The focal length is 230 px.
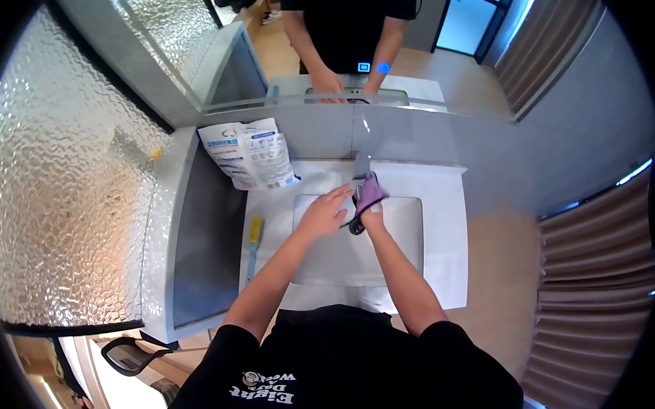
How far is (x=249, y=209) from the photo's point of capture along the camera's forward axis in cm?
76.6

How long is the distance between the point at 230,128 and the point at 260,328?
492mm

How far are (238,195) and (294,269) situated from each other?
0.541m

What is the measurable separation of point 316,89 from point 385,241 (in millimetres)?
492

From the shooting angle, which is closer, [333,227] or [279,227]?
[333,227]

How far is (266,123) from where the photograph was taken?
0.527 meters

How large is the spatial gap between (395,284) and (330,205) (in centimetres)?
23.5

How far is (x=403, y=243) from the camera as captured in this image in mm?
750

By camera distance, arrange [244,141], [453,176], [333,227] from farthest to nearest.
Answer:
[453,176], [244,141], [333,227]

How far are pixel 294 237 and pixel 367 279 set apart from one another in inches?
16.07

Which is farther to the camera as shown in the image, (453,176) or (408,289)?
(453,176)

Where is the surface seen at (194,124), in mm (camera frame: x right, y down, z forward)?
(-380, -229, 534)

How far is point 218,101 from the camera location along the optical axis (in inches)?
26.19

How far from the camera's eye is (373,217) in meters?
0.558

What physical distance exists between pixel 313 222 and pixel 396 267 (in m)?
0.207

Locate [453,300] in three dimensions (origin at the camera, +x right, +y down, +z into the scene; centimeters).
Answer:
(42.4, 32.0, 62.2)

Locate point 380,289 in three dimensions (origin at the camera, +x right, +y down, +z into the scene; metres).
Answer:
(0.171, 0.273, 0.674)

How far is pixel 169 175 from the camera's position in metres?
0.531

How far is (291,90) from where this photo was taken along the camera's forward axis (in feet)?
3.122

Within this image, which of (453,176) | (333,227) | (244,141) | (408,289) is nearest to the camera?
(408,289)

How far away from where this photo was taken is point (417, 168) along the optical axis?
0.750 metres

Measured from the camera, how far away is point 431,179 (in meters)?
0.737
